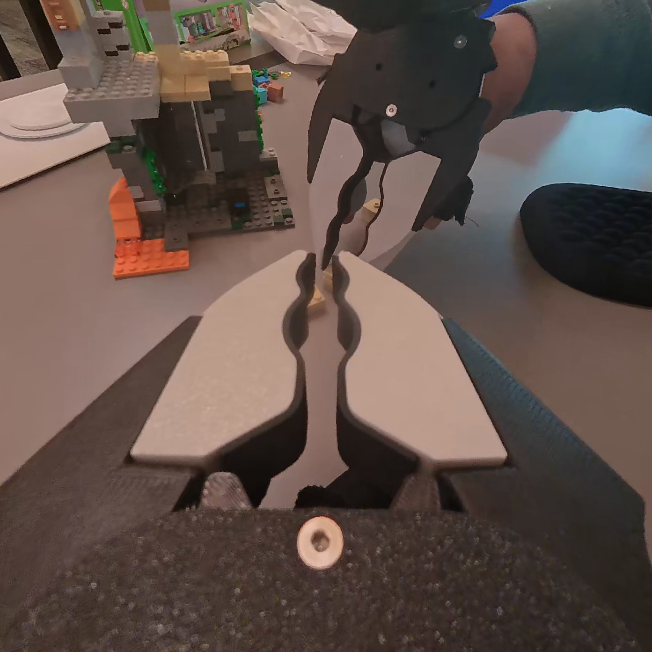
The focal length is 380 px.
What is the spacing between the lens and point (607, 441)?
0.664 ft

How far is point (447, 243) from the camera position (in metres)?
0.289

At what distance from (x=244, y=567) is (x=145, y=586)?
1.1 centimetres

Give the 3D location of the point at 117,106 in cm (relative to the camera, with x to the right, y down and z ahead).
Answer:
(-12.3, -13.0, 20.9)

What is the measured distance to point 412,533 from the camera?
54mm

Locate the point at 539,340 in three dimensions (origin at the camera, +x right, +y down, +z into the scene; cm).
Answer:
(13.4, 0.7, 23.8)

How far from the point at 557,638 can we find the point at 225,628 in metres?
0.037

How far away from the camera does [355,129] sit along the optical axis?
0.202 m

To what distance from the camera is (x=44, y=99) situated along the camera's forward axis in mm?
393

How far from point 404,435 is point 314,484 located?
127 mm

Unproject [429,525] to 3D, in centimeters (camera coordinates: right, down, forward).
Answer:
(1.4, 2.6, 5.4)

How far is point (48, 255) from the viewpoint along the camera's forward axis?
262 mm

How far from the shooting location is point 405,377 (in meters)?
0.080

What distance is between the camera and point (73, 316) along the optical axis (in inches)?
9.12

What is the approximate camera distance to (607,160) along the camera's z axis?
37.9cm
